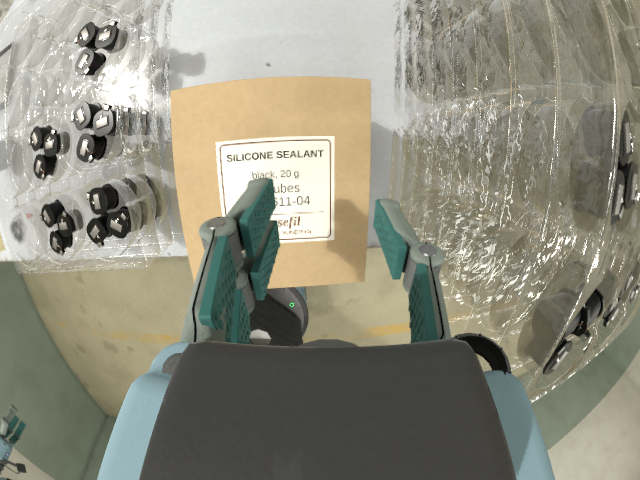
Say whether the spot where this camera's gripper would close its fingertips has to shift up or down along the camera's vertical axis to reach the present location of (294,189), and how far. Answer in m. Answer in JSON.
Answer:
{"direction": "up", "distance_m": 0.034}

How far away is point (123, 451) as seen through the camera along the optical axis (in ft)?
0.077

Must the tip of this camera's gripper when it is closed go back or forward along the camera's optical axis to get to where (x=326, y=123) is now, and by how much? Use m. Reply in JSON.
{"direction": "forward", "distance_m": 0.052}

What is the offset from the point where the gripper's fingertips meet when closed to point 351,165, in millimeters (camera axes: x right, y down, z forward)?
(22, -53, 66)

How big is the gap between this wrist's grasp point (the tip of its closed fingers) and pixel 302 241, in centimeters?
8.6

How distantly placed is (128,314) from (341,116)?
5.547 ft

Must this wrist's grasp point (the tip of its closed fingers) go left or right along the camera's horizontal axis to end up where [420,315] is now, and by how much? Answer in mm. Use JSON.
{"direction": "right", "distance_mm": 29}

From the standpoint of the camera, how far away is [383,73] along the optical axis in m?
0.300

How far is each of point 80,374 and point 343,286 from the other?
2.531 m

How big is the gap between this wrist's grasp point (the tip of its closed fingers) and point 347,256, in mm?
99

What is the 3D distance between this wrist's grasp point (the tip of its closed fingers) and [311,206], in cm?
7.7

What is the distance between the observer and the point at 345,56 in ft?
0.941

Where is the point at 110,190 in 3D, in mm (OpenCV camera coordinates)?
(-241, -57, 226)

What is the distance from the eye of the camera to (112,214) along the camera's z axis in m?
0.223

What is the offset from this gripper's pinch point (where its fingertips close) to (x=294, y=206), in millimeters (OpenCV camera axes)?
(-23, -21, 72)

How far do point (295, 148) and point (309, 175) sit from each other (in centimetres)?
2.4

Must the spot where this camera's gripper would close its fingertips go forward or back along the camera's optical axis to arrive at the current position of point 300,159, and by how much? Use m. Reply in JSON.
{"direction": "forward", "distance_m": 0.059}

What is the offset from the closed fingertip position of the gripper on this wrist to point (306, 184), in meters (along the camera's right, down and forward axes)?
(-0.014, -0.038, 0.067)

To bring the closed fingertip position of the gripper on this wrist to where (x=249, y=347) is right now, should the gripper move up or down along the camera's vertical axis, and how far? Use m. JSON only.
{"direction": "down", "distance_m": 0.016}

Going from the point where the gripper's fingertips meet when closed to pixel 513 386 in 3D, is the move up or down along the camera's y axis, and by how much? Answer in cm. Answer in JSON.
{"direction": "down", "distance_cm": 3.4}
